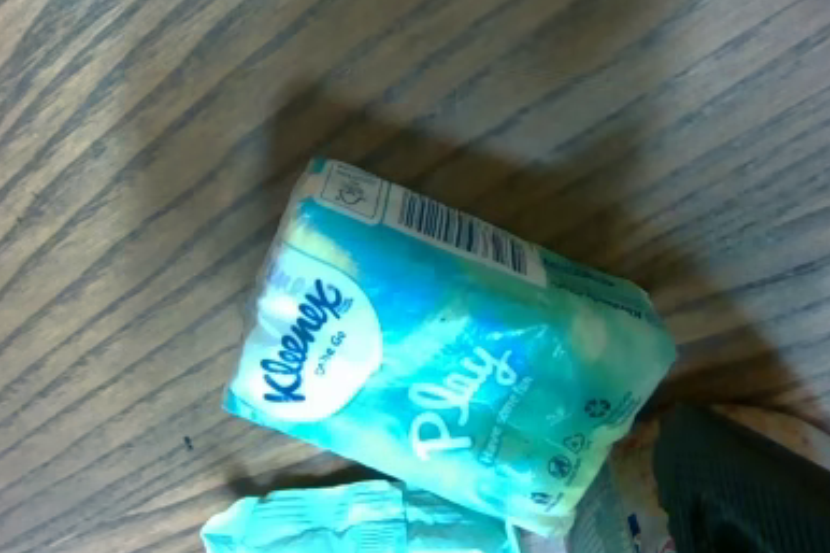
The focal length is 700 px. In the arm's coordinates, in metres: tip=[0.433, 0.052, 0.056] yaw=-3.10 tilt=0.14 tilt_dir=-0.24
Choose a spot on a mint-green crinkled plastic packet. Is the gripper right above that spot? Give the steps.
Mint-green crinkled plastic packet: at (452, 356)
Where the gripper would land: (350, 299)
Gap right in the picture ≈ 0.019 m
Gap up in the picture ≈ -0.010 m
Picture right, in the arm's axes = (cos(yaw), sin(yaw)) = (cos(-3.10), sin(-3.10)) = (-0.999, -0.042)
Picture up, in the arm's axes = (-sin(yaw), cos(yaw)) = (0.042, -0.999)
Move = gap right * picture right + gap up * picture up = 0.019 * (-0.999, -0.042) + (-0.010) * (0.042, -0.999) = (-0.019, 0.009) m
Goal = tip + move = (0.433, 0.052) + (-0.019, 0.009) = (0.414, 0.061) m
Length of the move = sqrt((-0.019)^2 + 0.009^2) = 0.021 m
Lined up (within 0.02 m)? 0.021 >= 0.02, so no
